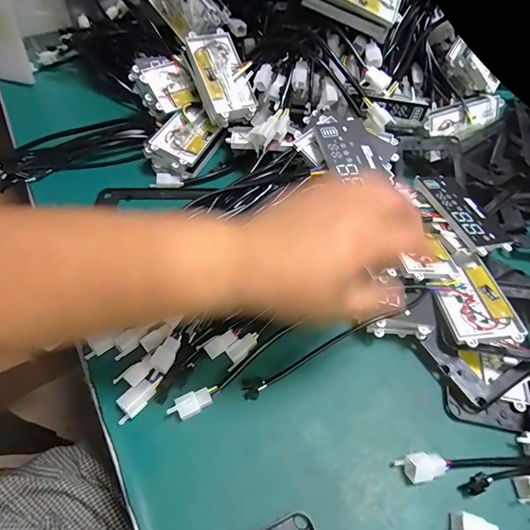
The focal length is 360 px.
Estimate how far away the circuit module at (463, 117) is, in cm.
49.9
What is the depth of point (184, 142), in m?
0.479
